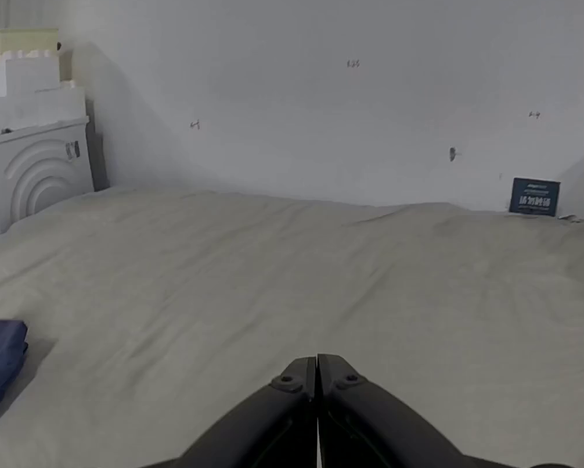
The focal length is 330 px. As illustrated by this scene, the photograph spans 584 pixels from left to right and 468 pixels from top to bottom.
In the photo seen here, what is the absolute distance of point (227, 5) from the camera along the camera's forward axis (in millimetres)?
1027

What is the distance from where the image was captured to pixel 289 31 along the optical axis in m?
1.00

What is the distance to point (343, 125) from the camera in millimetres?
1057

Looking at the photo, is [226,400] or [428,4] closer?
[226,400]

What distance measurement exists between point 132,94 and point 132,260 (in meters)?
0.99

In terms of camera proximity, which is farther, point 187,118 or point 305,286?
point 187,118

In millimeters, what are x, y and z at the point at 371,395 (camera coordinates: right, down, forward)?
(20, 43, 79)

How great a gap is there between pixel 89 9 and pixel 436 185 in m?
1.87

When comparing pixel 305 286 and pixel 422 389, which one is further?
pixel 305 286

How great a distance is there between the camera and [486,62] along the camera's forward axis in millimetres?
811

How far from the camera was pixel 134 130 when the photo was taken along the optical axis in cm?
138.6

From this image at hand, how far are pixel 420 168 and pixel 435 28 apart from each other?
468mm

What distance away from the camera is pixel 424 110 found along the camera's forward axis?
942mm

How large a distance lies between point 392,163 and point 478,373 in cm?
80.4

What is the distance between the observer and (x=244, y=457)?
0.194ft

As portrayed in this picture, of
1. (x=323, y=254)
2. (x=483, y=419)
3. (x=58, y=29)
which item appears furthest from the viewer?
(x=58, y=29)

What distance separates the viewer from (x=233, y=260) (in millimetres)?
709

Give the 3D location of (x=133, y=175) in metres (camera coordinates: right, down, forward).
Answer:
(-0.772, -0.271, 1.476)

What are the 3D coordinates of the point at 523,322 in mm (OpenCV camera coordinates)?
(369, 149, 434)

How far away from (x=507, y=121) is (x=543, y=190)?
271mm

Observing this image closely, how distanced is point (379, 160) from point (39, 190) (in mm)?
1380

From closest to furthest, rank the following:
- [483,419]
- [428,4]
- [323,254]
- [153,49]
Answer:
[483,419]
[323,254]
[428,4]
[153,49]

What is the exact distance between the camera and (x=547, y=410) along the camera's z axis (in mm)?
283
